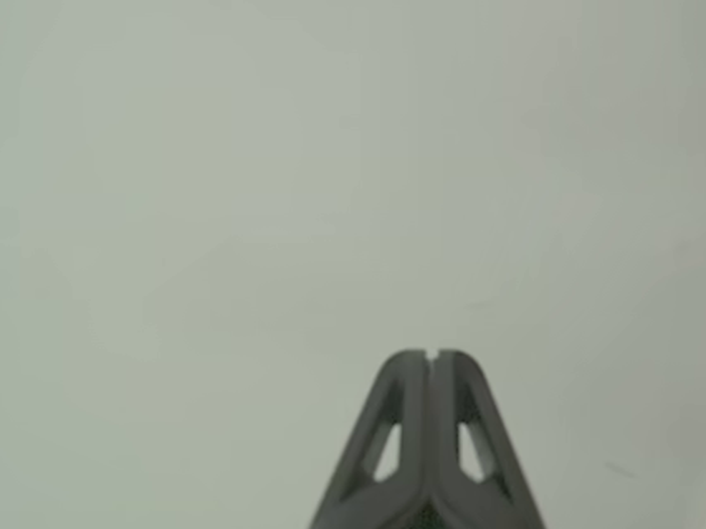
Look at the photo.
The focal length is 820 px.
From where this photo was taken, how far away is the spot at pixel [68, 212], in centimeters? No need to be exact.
about 73cm
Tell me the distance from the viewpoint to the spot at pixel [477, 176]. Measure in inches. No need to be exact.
about 27in
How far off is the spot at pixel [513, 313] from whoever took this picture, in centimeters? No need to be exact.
about 76cm
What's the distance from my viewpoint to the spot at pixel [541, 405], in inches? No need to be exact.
about 32in
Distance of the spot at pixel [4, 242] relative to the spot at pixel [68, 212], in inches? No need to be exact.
about 3in
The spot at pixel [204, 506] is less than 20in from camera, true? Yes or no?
no
